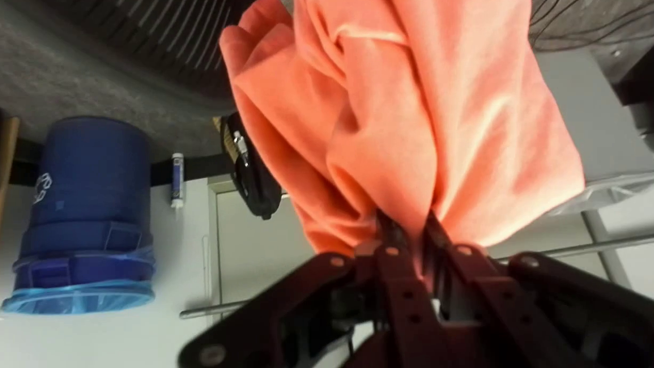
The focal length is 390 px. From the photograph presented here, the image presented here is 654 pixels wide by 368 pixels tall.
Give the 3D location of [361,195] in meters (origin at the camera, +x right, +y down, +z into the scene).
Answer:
(0.015, 0.005, 0.165)

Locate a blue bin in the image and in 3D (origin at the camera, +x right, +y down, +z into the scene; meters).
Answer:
(91, 207), at (-1.075, 0.106, 1.791)

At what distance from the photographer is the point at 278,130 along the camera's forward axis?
0.180 metres

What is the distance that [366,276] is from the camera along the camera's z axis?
12.2 cm

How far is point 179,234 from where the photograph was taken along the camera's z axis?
2.291 m

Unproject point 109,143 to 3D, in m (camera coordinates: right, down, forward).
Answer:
(-1.110, -0.205, 2.002)

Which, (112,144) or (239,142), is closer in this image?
(239,142)

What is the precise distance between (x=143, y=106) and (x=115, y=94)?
0.141m

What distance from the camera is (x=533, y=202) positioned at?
0.582 ft

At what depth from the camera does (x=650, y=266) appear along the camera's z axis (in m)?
1.924

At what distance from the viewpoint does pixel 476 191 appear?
0.553 ft

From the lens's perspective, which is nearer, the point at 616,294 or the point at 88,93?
the point at 616,294

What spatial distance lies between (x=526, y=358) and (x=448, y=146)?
0.099 metres

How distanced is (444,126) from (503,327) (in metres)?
0.092

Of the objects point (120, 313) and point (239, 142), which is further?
point (120, 313)

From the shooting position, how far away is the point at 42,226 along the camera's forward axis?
1743mm

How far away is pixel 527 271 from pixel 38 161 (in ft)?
9.050

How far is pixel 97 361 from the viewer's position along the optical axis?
195.2cm
